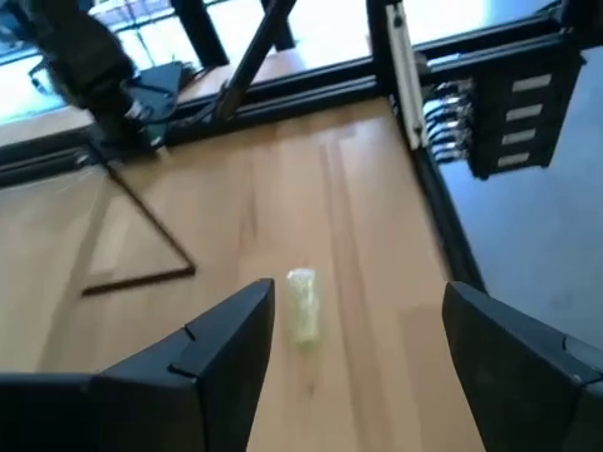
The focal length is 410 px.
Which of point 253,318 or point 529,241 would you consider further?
point 529,241

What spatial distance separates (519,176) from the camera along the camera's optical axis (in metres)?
1.39

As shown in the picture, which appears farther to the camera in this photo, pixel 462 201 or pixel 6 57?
pixel 6 57

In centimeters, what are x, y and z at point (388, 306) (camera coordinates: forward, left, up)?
(34.1, -7.5, -6.9)

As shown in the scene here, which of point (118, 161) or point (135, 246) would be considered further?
point (118, 161)

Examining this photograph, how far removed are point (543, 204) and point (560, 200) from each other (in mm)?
58

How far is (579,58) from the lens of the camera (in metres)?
0.47

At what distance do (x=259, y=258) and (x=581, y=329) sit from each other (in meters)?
1.03

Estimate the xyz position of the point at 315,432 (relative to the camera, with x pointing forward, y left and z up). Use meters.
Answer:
(0.294, -0.011, -0.151)

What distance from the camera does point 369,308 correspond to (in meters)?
0.34

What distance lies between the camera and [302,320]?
0.35 meters

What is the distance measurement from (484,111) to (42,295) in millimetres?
517

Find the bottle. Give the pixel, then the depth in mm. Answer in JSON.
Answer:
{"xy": [303, 303], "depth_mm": 362}

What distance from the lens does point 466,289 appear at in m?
0.09

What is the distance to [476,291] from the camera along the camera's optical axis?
0.09 meters

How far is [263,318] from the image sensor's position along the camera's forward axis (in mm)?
91

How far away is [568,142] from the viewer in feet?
4.68

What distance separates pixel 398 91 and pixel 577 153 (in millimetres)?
1283
